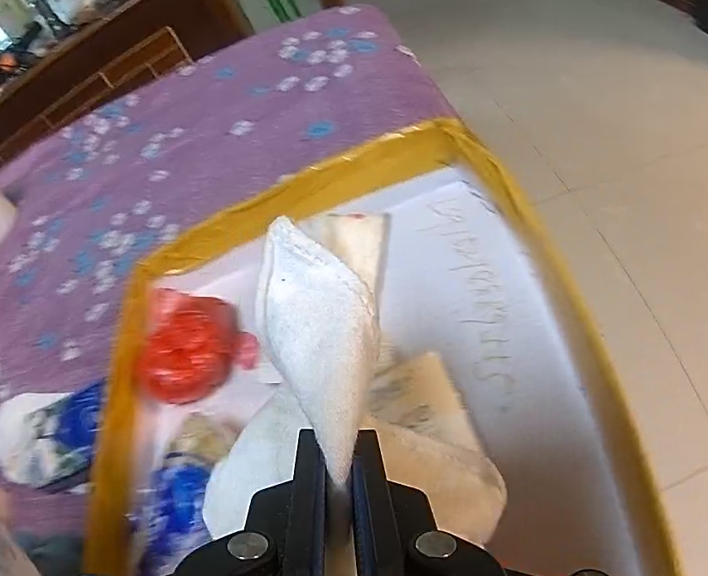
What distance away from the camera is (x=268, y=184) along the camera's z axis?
397 mm

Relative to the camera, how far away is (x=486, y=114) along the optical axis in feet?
5.301

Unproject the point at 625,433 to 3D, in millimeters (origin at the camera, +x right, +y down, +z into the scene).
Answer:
(90, 47, 145)

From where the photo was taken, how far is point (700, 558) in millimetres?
671

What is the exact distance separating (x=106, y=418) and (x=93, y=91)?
1.150m

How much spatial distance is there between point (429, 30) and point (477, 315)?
2.295 m

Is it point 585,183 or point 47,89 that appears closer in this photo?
point 47,89

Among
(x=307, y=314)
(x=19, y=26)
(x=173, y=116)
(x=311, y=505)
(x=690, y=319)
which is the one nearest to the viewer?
(x=311, y=505)

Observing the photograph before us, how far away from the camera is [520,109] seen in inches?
61.99

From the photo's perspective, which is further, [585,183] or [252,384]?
[585,183]

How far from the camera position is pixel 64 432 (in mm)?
263

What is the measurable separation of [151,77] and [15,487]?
1106mm

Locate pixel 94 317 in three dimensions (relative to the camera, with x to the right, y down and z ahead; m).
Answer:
(-0.209, 0.023, 0.374)

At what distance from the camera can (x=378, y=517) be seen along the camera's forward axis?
0.083 metres

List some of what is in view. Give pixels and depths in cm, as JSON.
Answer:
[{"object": "cream towel", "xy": [451, 485], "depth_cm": 13.4}, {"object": "white cloth", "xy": [323, 344], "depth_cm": 11.6}, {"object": "blue-and-white packet", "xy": [178, 501], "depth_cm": 20.1}, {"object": "crumpled red bag", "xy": [190, 356], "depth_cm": 26.5}]

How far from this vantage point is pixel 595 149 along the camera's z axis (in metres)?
1.348

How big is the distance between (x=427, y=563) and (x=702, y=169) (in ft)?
4.973

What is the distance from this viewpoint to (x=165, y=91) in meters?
0.623
